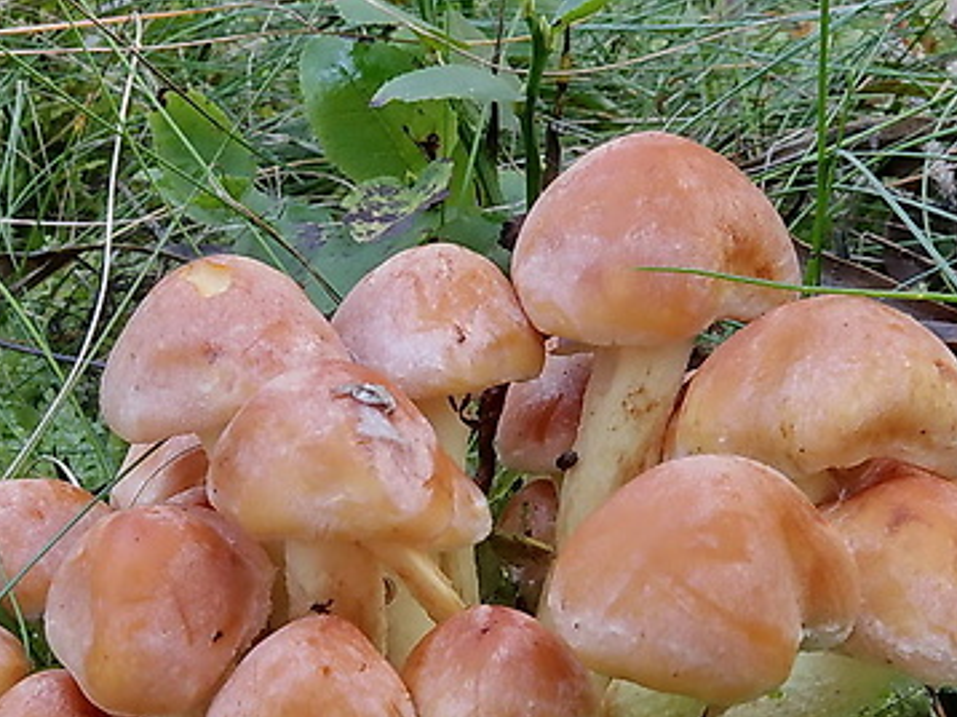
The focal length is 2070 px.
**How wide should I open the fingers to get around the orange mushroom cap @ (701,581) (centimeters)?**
3.7 cm

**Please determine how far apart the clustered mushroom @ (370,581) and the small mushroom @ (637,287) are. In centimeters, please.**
5.5 cm

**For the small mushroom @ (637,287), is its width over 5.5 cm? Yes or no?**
no

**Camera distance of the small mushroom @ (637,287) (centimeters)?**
27.2 cm

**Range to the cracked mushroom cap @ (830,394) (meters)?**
0.263 m

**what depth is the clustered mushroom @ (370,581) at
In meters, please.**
0.287 m

